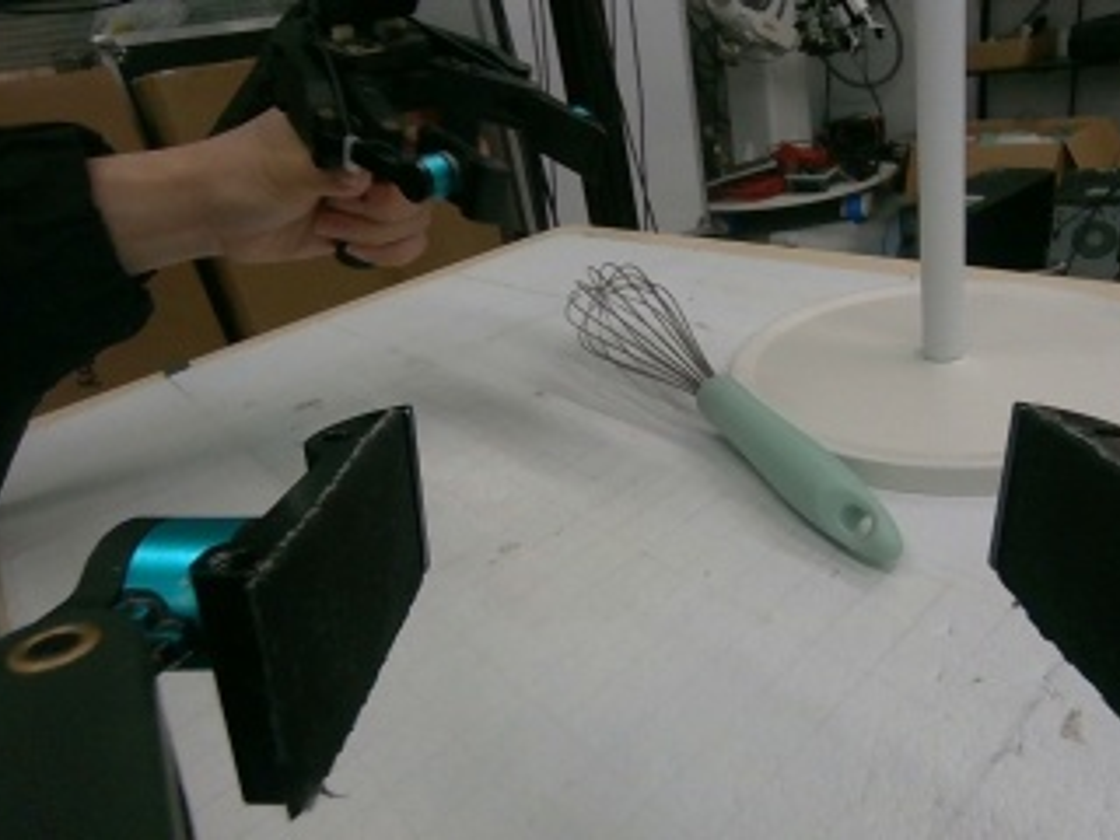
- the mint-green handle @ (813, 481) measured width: 2 centimeters
